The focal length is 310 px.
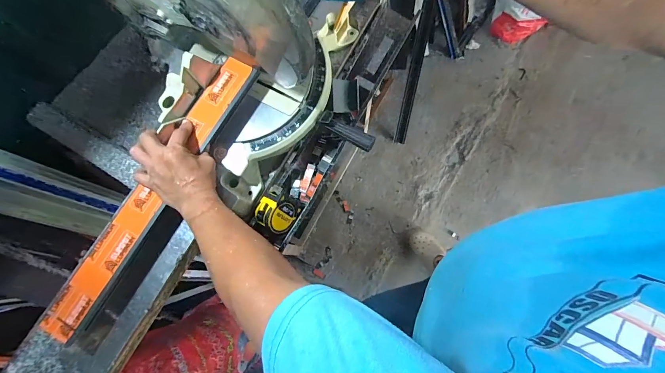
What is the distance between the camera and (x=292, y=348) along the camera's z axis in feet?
0.670

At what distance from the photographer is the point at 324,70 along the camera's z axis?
58.0 centimetres

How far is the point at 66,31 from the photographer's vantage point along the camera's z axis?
70.7 centimetres

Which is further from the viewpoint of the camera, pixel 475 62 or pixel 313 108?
pixel 475 62

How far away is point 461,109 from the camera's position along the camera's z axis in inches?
60.08

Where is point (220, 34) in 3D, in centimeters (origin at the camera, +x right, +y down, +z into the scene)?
(-15.0, -20.3, 41.3)

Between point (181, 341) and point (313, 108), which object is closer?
point (313, 108)

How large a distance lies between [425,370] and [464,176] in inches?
54.99

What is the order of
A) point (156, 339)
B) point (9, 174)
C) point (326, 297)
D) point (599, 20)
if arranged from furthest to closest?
1. point (156, 339)
2. point (9, 174)
3. point (599, 20)
4. point (326, 297)

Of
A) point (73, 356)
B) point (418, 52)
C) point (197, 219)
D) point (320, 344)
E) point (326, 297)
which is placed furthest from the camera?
point (418, 52)

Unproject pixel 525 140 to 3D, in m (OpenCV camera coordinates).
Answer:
(0.918, -0.219, 1.475)

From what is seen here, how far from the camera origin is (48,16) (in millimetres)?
673

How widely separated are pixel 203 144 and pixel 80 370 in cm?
40.2

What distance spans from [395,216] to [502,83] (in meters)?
0.854

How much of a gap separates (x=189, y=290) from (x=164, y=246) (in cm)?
59.0

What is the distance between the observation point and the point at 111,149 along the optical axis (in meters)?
0.591

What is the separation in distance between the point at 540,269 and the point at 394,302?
47.4 cm

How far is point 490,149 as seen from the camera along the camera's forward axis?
1469 millimetres

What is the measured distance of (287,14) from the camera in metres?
0.334

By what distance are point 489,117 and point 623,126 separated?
60.8cm

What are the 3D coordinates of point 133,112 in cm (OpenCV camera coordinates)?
(-42.9, -16.0, 66.7)

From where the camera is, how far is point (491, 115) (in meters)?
1.506

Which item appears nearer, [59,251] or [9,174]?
[9,174]
